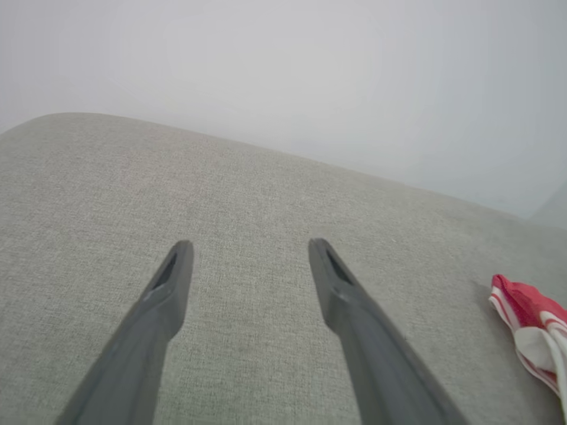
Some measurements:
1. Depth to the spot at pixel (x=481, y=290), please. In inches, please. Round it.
around 11 inches
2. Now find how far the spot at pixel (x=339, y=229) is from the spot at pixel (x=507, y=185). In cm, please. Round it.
around 60 centimeters
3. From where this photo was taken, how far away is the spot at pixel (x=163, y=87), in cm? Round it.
around 50 centimeters
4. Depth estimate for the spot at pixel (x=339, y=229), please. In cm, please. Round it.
around 29 centimeters
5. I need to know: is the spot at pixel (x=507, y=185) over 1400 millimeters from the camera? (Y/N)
N
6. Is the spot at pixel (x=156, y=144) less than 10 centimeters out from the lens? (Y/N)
N
